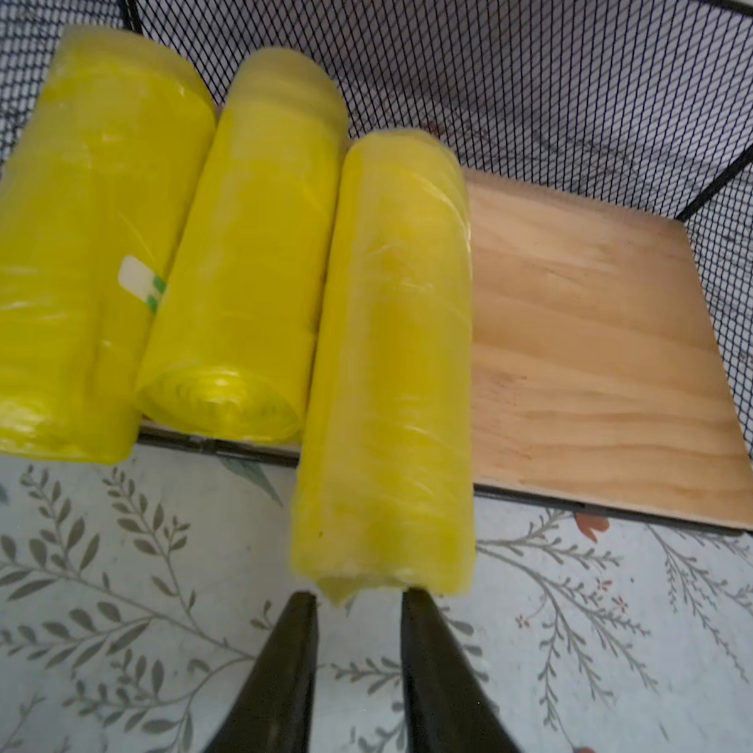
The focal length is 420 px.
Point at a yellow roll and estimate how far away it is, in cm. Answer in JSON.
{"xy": [389, 364], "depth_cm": 10.6}
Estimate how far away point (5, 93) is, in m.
0.201
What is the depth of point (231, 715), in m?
0.064
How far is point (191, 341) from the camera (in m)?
0.102
